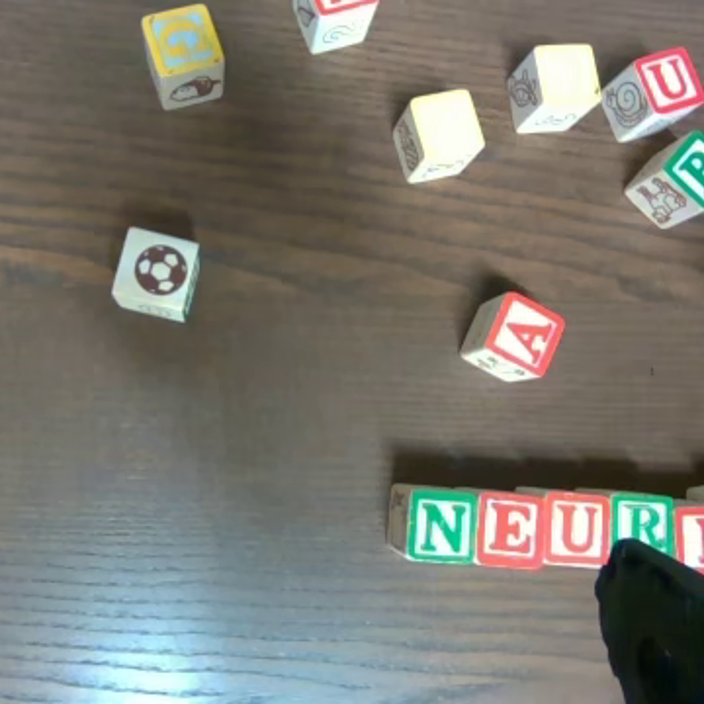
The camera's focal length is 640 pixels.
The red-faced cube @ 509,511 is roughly 0.03 metres across.
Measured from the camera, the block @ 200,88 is 0.30 metres away.
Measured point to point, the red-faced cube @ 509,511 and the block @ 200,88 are 0.23 metres apart.
